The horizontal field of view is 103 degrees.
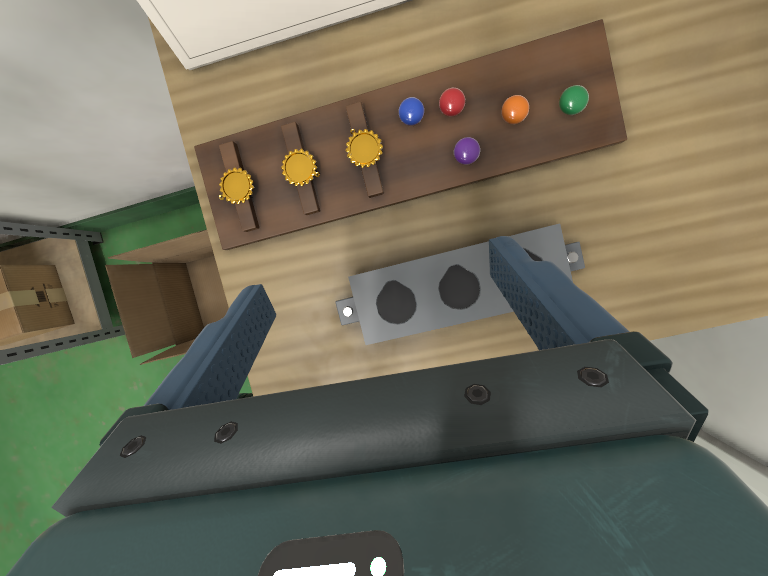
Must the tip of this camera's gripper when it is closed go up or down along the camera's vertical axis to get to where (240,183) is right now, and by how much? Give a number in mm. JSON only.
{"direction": "up", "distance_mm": 90}

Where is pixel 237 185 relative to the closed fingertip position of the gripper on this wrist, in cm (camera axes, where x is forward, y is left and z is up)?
(12.4, 12.8, 8.8)

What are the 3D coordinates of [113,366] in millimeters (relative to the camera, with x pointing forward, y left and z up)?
(1205, 1062, -308)

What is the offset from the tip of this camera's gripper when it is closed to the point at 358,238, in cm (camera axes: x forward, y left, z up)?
(13.6, 2.0, 4.2)

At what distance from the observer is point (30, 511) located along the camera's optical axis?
50.60 inches

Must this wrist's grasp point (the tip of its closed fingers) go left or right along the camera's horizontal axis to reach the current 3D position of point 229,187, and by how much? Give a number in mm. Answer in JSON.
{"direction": "left", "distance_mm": 136}

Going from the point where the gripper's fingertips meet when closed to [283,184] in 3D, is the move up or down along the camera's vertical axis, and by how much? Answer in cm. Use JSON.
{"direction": "up", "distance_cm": 9.1}

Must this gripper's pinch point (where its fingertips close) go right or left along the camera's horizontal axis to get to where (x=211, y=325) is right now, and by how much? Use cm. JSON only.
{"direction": "left", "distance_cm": 6.6}

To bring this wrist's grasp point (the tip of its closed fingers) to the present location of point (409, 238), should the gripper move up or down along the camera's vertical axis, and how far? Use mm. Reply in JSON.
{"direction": "up", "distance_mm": 42}

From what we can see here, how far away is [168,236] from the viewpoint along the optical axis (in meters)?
1.148

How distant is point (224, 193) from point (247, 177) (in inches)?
1.01

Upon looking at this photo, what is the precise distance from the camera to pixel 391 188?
0.275 m

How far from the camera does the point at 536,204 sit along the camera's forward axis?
27.3cm

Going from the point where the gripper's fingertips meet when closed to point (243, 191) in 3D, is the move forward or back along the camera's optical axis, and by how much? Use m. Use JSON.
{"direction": "forward", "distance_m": 0.124}

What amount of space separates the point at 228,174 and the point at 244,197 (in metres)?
0.025

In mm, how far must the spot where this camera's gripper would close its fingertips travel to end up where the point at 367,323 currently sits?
121

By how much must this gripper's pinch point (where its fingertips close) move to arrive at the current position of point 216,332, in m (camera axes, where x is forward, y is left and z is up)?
(-0.033, 0.061, -0.022)

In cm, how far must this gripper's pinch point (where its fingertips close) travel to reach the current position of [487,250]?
13.9

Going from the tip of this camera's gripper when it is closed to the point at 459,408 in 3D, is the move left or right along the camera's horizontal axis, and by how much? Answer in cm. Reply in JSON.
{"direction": "right", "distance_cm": 1.8}

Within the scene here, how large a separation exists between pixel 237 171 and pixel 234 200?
2.6 centimetres
